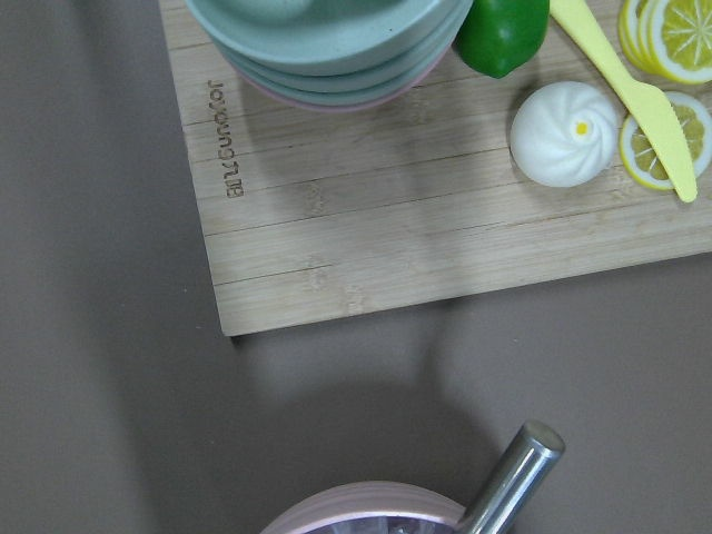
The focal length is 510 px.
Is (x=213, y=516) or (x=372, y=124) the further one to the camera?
(x=213, y=516)

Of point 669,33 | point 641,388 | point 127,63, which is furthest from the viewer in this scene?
point 641,388

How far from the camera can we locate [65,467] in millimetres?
340

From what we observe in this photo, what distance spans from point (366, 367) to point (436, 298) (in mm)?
66

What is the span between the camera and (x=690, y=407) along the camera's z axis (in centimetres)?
34.5

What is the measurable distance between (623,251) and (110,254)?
1.068ft

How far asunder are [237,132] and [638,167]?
245 millimetres

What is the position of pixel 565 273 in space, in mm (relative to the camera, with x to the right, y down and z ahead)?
(131, 5, 322)

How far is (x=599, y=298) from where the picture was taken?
338 millimetres

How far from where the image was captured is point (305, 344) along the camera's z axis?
0.337 metres

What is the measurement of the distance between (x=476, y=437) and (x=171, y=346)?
8.28 inches

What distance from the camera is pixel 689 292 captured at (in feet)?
1.113

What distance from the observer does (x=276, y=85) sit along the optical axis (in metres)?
0.232

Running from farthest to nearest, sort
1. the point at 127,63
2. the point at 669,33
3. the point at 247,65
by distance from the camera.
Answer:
the point at 127,63, the point at 669,33, the point at 247,65

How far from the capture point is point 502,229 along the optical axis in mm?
319

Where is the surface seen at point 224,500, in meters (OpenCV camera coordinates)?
(-0.089, 0.157, 0.344)

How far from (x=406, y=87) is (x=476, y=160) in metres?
0.086

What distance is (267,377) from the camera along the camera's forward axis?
33.8cm

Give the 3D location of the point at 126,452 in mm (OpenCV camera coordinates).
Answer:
(-153, 124, 340)

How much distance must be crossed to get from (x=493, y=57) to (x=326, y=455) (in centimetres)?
26.5

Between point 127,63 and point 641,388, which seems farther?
point 641,388

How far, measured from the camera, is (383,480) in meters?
0.345

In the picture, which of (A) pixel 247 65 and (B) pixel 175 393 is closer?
(A) pixel 247 65
